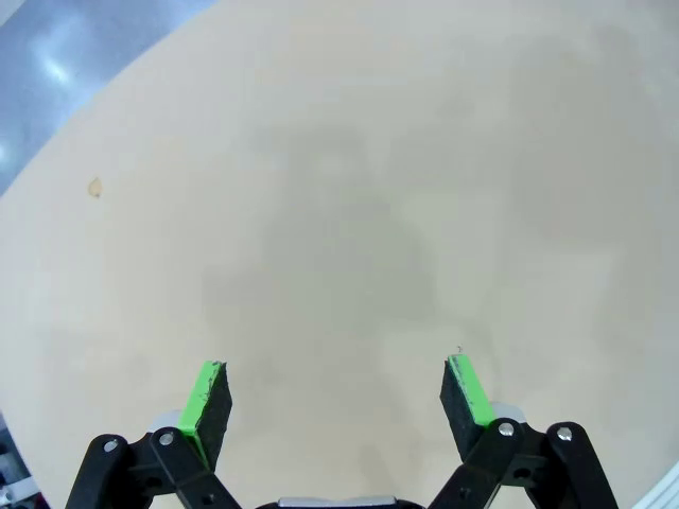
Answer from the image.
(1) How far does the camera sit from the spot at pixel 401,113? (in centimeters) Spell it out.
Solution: Twenty-seven centimetres.
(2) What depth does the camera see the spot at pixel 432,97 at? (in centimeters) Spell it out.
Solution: Twenty-seven centimetres.
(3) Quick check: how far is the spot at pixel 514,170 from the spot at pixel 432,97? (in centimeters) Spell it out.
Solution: Eight centimetres.
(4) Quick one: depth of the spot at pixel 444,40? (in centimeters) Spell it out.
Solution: Twenty-eight centimetres.
